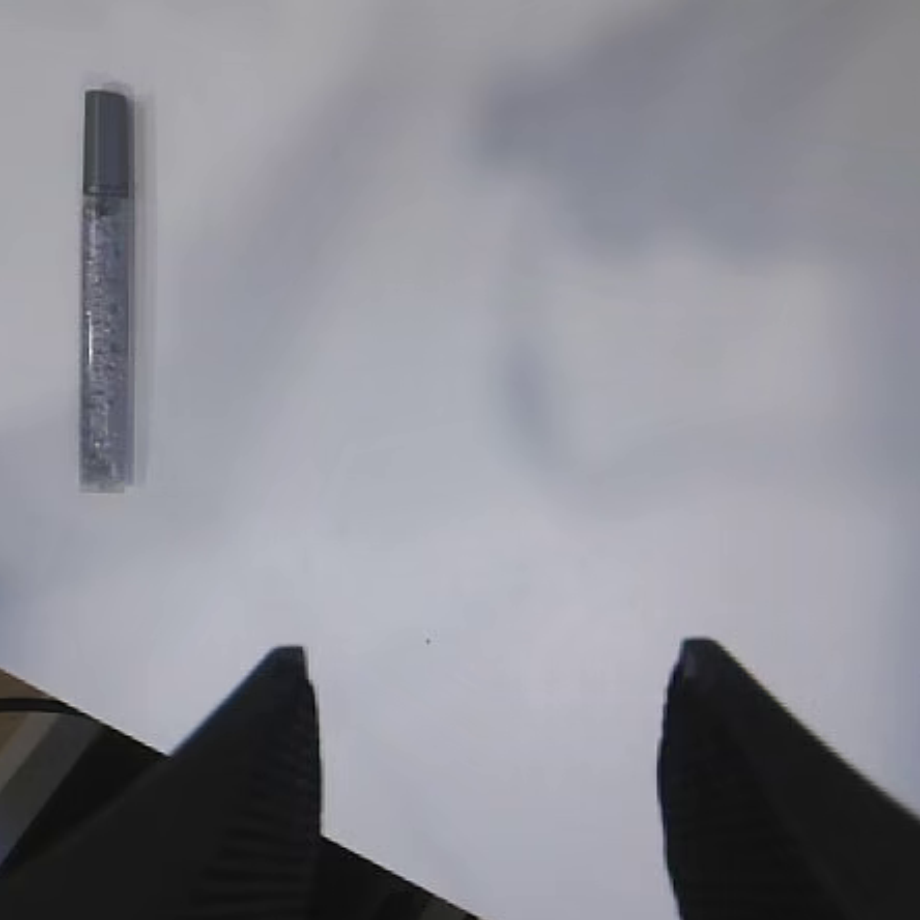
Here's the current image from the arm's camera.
(1) Which horizontal and vertical shift centers the end effector on the silver glitter colored glue tube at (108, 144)?
Solution: left by 11.7 centimetres and up by 2.9 centimetres
(2) What forward distance along the gripper's pointing direction separates the fingertips from the silver glitter colored glue tube?
Solution: 24.9 centimetres
